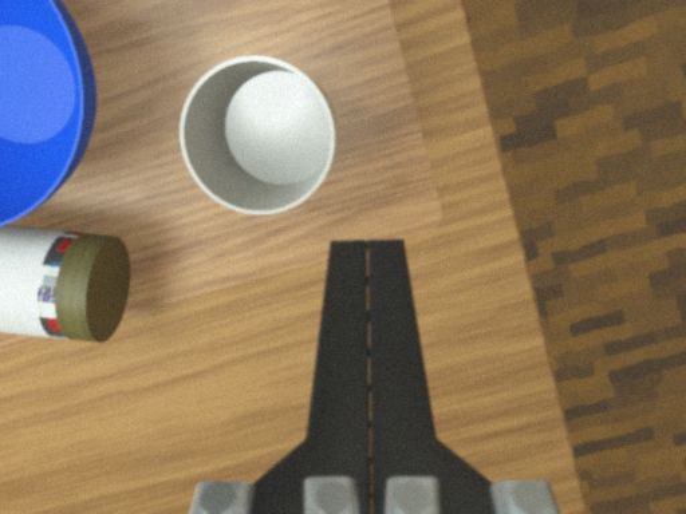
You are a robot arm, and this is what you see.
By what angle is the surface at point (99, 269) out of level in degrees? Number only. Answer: 90
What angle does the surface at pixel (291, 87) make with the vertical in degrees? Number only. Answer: 90
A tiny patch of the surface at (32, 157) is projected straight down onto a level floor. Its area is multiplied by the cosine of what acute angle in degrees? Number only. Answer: 49
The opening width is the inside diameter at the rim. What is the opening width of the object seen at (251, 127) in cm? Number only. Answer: 6.1
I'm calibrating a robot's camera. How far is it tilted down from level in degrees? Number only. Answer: 74
